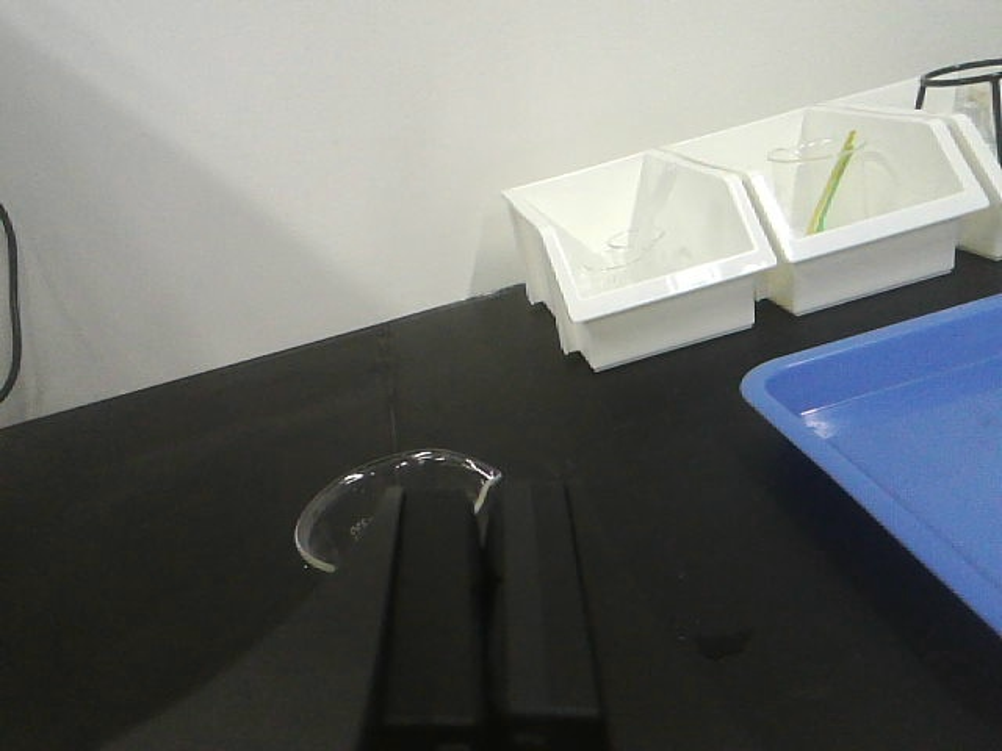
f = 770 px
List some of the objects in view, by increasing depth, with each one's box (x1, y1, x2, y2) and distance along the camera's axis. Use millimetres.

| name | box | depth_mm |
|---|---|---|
| blue plastic tray | [741, 296, 1002, 634] | 435 |
| clear glass bowl | [294, 449, 501, 573] | 456 |
| white plastic bin | [665, 106, 988, 314] | 612 |
| green straw | [806, 130, 856, 235] | 644 |
| white plastic bin | [504, 152, 777, 371] | 698 |

